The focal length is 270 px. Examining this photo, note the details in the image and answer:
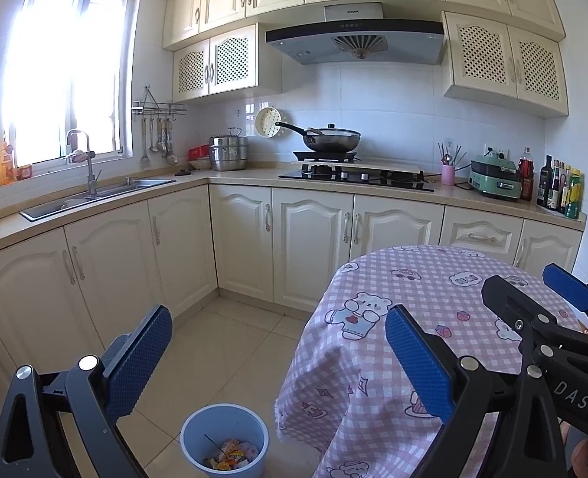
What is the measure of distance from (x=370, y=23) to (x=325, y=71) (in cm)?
63.8

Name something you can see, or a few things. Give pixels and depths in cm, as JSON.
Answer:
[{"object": "blue bin", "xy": [224, 445], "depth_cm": 68.1}, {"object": "round counter", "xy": [430, 297], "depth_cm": 44.7}]

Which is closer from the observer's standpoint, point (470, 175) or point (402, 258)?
point (402, 258)

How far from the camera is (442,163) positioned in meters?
1.299

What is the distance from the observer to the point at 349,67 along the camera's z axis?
1431 mm

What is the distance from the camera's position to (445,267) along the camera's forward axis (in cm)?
56.1

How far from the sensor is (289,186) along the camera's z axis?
1.238 meters

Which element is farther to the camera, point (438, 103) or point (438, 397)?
point (438, 103)

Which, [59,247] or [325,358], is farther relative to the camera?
[59,247]

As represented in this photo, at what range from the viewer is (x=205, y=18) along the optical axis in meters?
1.227

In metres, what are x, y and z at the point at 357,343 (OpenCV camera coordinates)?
(0.089, 0.145, 0.347)

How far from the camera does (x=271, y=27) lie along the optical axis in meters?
1.292

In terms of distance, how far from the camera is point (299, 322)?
57.88 inches

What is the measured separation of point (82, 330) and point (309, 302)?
1.127 m

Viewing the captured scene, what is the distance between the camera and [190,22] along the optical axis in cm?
127.2

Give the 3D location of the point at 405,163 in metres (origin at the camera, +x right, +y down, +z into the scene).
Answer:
(0.686, -0.455, 1.493)

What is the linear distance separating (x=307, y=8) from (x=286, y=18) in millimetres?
169

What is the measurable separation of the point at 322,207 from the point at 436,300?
827 mm
